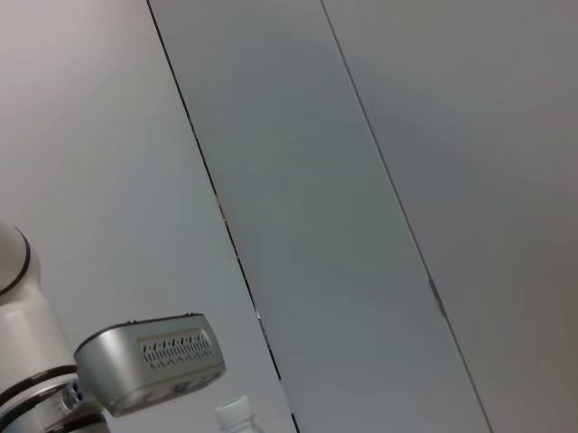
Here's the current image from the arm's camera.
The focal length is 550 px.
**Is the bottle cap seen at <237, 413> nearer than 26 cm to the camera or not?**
No.

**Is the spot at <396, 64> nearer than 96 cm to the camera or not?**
Yes.

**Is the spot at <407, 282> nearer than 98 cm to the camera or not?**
Yes.

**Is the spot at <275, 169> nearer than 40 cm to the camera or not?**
No.

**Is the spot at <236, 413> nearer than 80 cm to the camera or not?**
Yes.

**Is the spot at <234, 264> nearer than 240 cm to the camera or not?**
Yes.

